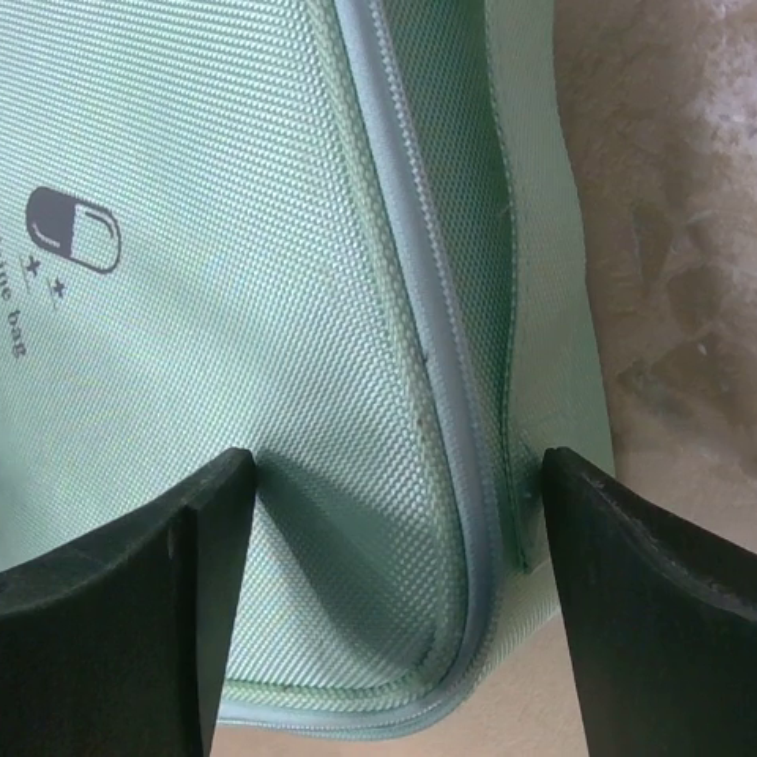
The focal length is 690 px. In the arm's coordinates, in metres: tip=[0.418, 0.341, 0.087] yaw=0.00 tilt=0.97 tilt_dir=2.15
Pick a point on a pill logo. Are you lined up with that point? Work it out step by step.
Pill logo: at (70, 224)
Where the gripper would land if it went straight down: (398, 459)
Gap right in the image ≈ -0.083 m
Gap up in the image ≈ 0.053 m
Image right, in the arm's axes = (cos(yaw), sin(yaw)) = (cos(0.00), sin(0.00)) = (1.000, 0.000)
Image up, in the arm's axes = (-sin(yaw), cos(yaw)) = (0.000, 1.000)
Move = gap right × image right + gap up × image up = -0.083 × (1.000, 0.000) + 0.053 × (0.000, 1.000) = (-0.083, 0.053) m
New position = tip + move = (0.418, 0.341) + (-0.083, 0.053) = (0.335, 0.394) m
Distance to move = √((-0.083)² + 0.053²) = 0.098 m
Lined up (within 0.02 m)? 0.098 ≥ 0.02, so no
